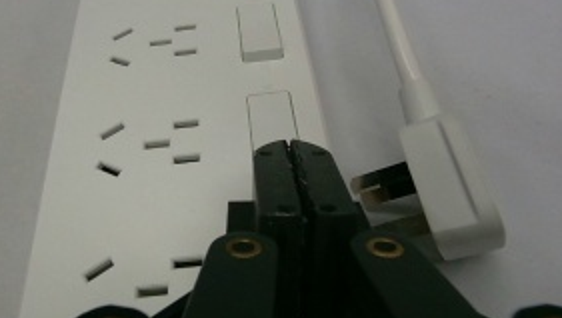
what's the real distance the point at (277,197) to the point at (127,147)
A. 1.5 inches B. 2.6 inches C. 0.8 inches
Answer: B.
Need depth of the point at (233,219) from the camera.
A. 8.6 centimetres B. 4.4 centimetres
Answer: A.
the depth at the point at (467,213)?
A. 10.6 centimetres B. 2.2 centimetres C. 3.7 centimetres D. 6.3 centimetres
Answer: A.
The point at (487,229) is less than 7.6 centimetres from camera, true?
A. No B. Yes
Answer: A.
